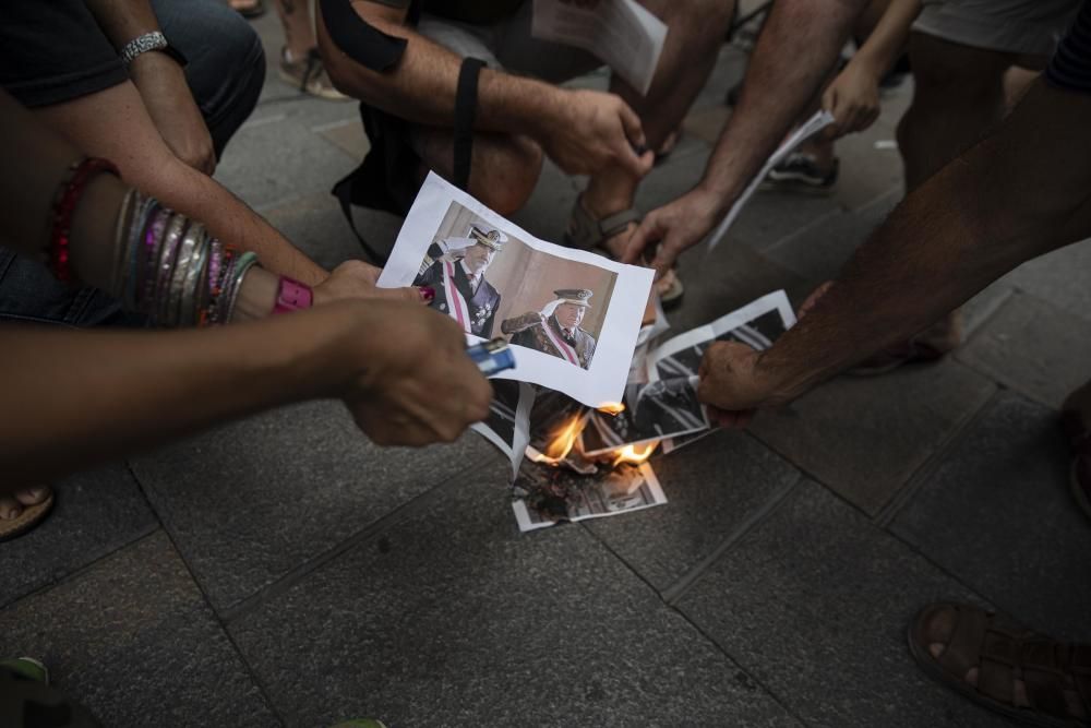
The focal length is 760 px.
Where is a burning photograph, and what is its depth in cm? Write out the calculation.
Location: (524, 294)
Edges: (406, 222), (631, 359)
Apparent size = √((631 - 406)² + (359 - 222)²) = 263 px
Real size ≈ 22.9 cm
Depth = focal length · real size / apparent size = 760 · 22.9 / 263 = 66.2 cm
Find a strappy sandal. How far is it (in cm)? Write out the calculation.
Location: (609, 229)
Edges: (572, 210), (682, 295)
Apparent size = √((682 - 572)² + (295 - 210)²) = 139 px
Real size ≈ 17.6 cm
Depth = focal length · real size / apparent size = 760 · 17.6 / 139 = 96.2 cm
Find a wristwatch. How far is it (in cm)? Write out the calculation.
Location: (151, 45)
Edges: (122, 48), (184, 56)
Apparent size = √((184 - 122)² + (56 - 48)²) = 63 px
Real size ≈ 5.5 cm
Depth = focal length · real size / apparent size = 760 · 5.5 / 63 = 66.3 cm
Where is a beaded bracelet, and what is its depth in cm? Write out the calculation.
Location: (69, 211)
Edges: (54, 274), (90, 157)
Apparent size = √((90 - 54)² + (274 - 157)²) = 122 px
Real size ≈ 7.2 cm
Depth = focal length · real size / apparent size = 760 · 7.2 / 122 = 44.9 cm
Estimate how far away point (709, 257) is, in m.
1.085
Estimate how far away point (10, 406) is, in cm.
34.0
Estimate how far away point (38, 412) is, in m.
0.343
